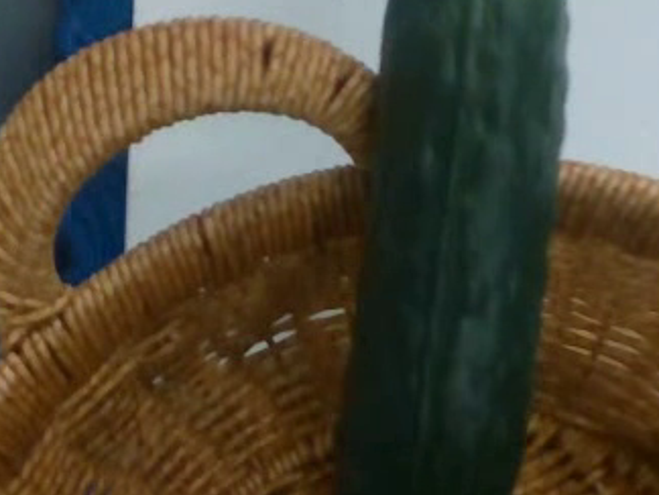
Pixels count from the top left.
> What's the 3D distance the spot at pixel (214, 351) to the spot at pixel (393, 45) (inches)? Just the number.
4
> Note to self: check how much farther the spot at pixel (214, 351) is from the camera than the spot at pixel (297, 76). I need it in inches. Just the number.
2
> How far away from the viewer does the spot at pixel (177, 64) sit (inches)? Just the number.
10
